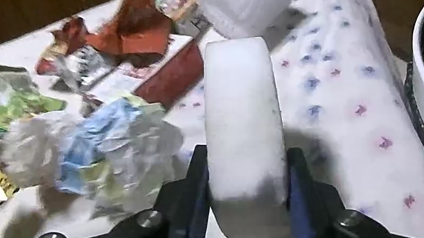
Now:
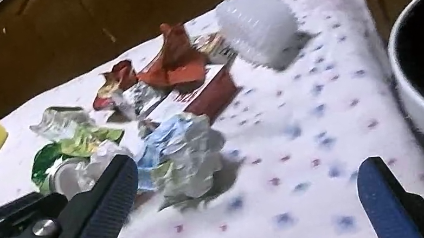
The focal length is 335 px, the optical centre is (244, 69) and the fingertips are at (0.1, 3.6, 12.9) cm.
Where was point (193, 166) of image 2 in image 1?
[136, 173]
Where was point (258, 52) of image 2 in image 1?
[238, 26]
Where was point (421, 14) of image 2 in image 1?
out of view
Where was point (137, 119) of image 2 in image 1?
[80, 92]
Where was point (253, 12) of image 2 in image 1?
out of view
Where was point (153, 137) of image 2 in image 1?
[88, 125]
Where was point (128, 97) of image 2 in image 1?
[72, 64]
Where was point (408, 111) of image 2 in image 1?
out of view
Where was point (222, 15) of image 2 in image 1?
out of view
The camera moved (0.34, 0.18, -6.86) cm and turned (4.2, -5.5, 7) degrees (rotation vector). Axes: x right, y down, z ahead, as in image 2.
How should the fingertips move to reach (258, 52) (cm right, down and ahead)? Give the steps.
Same point in image 1: (238, 26)
Lens distortion: small
With the camera's turn undone = (238, 26) rotated by (-4.2, 5.5, -7) degrees = (266, 50)
Parallax in x = 266 - 258 = 8 px, too small to triangulate
Estimated depth ≈ 32.8 cm
Right of the camera = (x - centre x) * depth / focal length = (258 - 244) * 32.8 / 335 = 1.4 cm
Down from the camera = (y - centre y) * depth / focal length = (52 - 69) * 32.8 / 335 = -1.7 cm
Offset = (right, down, depth) - fingertips = (1.4, -1.7, 32.8) - (0.1, 3.6, 12.9) = (1.3, -5.3, 19.9) cm
Between the fingers? no
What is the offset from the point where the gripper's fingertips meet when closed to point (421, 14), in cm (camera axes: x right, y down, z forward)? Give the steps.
Same point in image 1: out of view, so can't triangulate
Estimated depth ≈ 26.7 cm
Right of the camera ≈ 15.7 cm
Down from the camera ≈ -4.9 cm
Offset = (right, down, depth) - fingertips = (15.7, -4.9, 26.7) - (0.1, 3.6, 12.9) = (15.6, -8.5, 13.8) cm
Between the fingers? no
